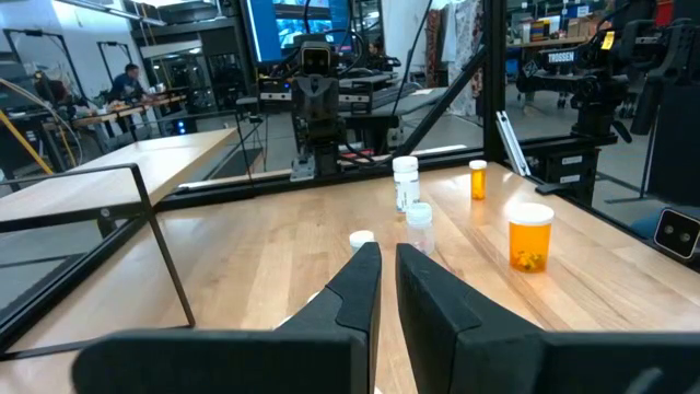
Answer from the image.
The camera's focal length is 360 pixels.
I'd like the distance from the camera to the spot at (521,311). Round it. 33 cm
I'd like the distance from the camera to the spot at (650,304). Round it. 32 cm
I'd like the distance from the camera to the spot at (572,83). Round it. 76 cm
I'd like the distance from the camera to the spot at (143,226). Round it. 66 cm
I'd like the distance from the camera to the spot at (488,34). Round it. 68 cm
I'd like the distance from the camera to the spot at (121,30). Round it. 411 cm
